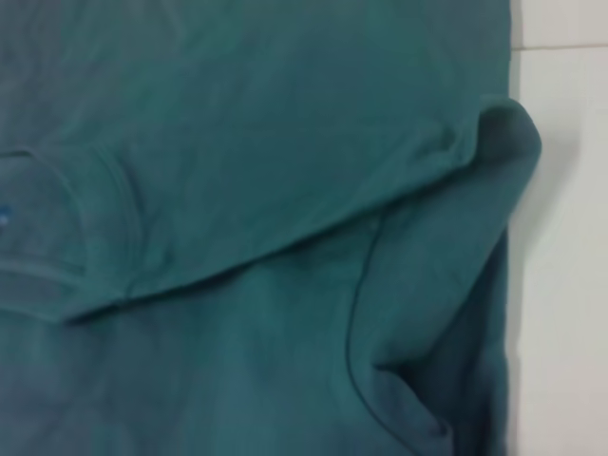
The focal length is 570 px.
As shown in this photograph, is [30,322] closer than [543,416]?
No

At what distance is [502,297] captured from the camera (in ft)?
0.770

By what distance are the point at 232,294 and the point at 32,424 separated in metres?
0.105

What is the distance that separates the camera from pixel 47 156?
357 millimetres

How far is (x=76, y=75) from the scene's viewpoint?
39.7 centimetres

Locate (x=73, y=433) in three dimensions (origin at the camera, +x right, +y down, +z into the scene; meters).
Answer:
(-0.102, 0.088, 0.252)

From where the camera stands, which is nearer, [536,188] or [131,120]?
[536,188]

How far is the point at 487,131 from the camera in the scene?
0.270 metres

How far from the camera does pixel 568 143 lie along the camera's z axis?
0.270m

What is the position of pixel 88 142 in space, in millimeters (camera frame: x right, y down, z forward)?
(-135, -55, 355)

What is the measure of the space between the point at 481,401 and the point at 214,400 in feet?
0.350

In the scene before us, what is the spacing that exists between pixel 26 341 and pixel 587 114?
29.2cm

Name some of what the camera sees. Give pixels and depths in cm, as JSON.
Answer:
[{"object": "collar", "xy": [112, 223], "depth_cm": 31.3}]

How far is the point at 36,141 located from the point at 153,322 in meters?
0.172

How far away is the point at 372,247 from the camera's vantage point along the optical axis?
0.872 feet

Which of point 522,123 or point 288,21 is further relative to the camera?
point 288,21

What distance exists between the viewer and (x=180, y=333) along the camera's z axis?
10.42 inches

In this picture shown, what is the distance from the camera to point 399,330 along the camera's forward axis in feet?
0.753
